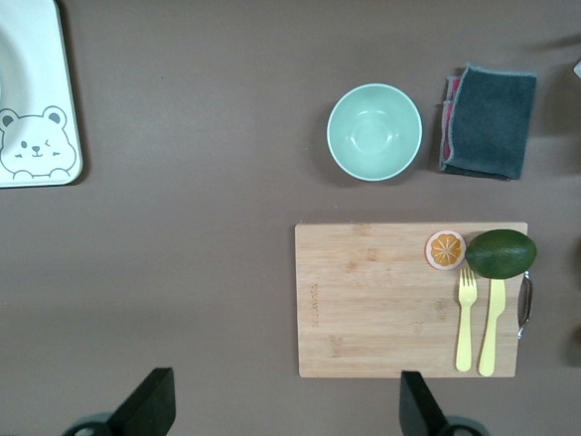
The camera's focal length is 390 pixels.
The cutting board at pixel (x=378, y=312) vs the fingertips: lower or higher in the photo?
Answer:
Higher.
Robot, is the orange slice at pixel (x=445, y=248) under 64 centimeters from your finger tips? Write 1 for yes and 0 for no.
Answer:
1
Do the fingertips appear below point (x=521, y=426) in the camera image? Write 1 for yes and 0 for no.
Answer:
0.
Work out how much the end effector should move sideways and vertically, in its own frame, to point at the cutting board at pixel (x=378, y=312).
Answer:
0.107 meters right, then 0.094 meters down.
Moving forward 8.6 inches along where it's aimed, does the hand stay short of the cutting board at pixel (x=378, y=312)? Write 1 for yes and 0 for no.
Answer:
1
